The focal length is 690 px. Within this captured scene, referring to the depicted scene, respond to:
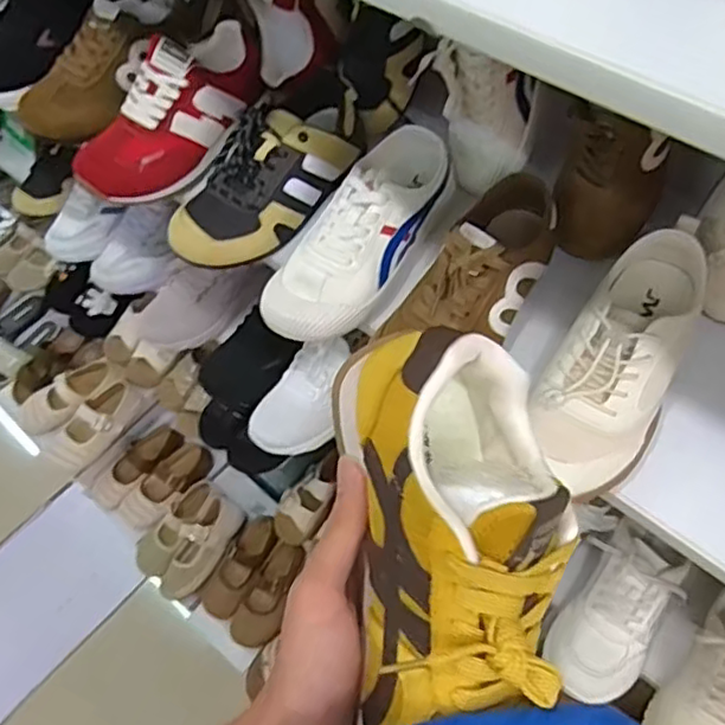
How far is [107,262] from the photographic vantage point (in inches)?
42.51

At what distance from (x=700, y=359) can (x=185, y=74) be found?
591 mm

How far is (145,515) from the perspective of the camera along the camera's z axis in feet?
5.547

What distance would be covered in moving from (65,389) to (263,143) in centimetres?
118.1

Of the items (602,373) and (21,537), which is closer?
(602,373)

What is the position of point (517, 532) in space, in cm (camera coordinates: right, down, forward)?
(5.8, 6.3, 25.7)

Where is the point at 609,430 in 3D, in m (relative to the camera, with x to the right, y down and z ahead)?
(0.183, 0.051, 0.511)

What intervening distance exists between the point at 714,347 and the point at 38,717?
63.92 inches

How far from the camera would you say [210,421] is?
144.0 cm

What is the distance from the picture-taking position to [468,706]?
27.2cm

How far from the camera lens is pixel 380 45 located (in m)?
0.675

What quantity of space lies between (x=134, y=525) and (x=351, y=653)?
153.1 cm

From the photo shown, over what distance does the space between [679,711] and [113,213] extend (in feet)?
3.395

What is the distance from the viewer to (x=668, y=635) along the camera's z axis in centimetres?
78.1

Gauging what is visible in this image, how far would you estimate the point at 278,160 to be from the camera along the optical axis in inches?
25.75

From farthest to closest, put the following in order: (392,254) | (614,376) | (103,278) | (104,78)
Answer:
(103,278) > (104,78) > (392,254) > (614,376)

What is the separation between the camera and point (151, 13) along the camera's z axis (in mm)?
782

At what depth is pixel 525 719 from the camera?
0.267 m

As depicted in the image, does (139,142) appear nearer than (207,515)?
Yes

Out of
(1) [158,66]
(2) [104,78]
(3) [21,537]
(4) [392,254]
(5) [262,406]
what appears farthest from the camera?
(3) [21,537]

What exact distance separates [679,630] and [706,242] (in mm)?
461

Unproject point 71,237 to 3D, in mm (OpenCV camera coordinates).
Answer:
(-476, -205, 1127)

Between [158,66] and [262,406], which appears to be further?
[262,406]
